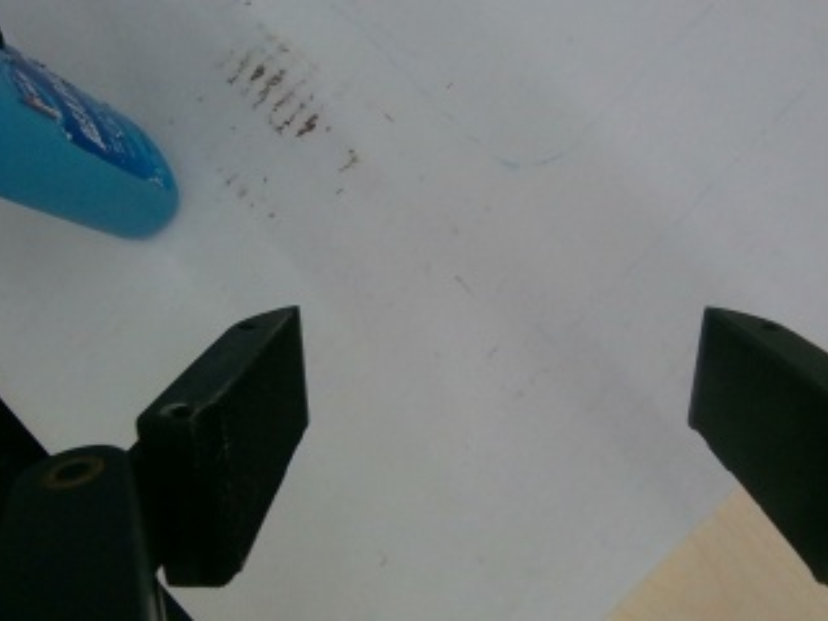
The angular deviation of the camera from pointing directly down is 7°.
